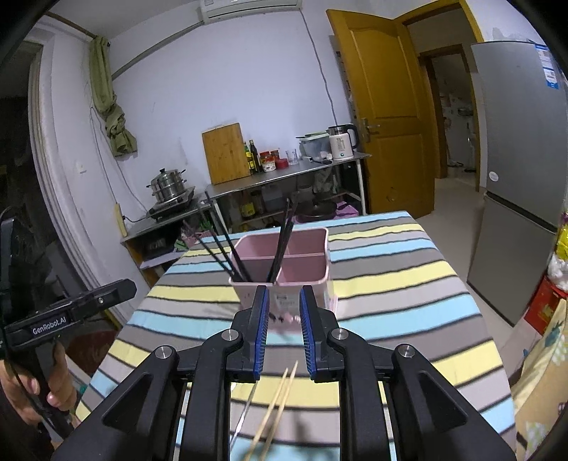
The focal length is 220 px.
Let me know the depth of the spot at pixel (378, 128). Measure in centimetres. 139.4 centimetres
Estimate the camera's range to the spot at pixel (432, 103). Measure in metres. 2.068 metres
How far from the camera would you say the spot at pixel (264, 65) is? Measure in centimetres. 136.0 centimetres
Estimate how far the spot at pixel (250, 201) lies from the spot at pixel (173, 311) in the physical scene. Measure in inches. 52.1 inches
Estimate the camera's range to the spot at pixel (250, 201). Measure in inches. 66.2 inches
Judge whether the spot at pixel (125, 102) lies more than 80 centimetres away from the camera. yes
